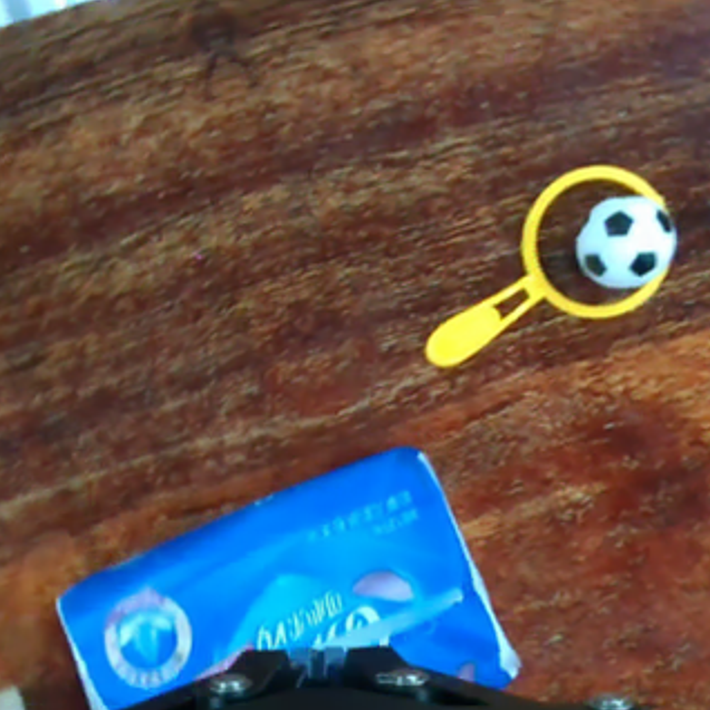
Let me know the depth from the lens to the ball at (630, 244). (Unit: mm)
379 millimeters
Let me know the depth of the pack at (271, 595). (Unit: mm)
353 millimeters
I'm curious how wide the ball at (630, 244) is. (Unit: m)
0.035 meters
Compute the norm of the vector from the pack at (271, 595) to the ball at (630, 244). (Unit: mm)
186 millimeters
